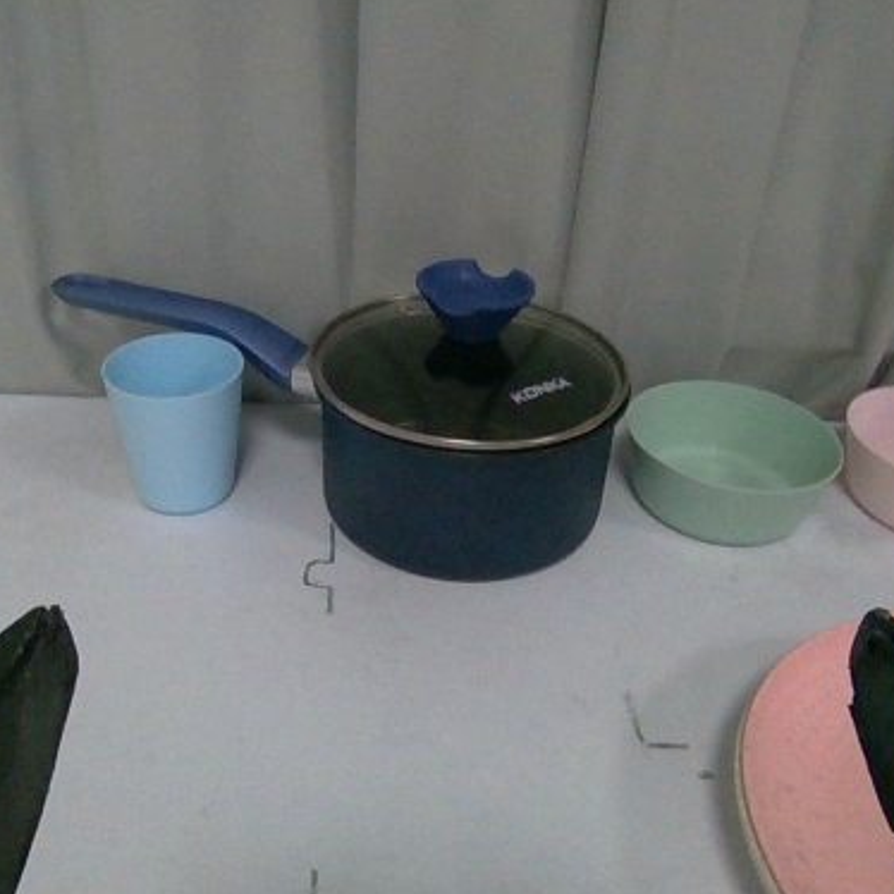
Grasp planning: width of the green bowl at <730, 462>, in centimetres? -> 11.8 cm
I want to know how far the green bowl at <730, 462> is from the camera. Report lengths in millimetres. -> 593 mm
